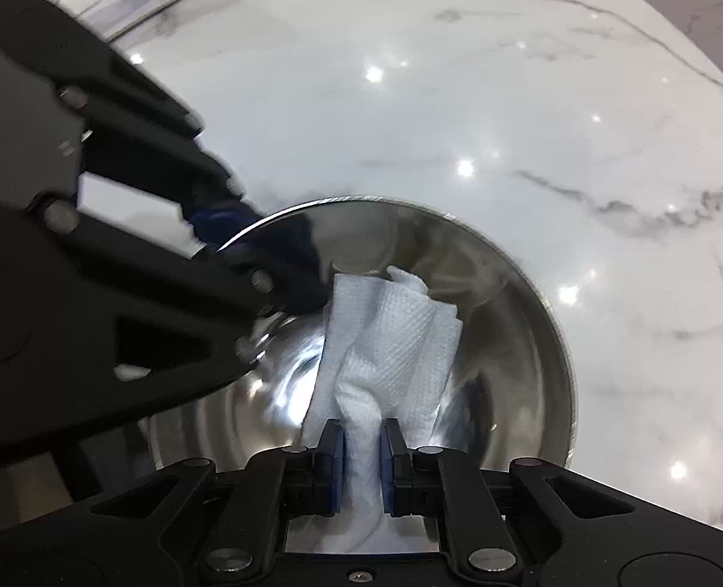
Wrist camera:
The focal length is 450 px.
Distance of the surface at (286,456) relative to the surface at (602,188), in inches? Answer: It's about 13.4 inches.
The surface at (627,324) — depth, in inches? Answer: Somewhere near 11.2 inches.
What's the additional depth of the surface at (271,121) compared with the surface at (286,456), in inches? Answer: 10.5 inches, approximately.
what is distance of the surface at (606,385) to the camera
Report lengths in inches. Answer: Depth: 10.6 inches.
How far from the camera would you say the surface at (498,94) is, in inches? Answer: Looks like 14.9 inches.
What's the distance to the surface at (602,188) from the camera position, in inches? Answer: Roughly 12.8 inches.
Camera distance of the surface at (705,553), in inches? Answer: 1.7 inches.
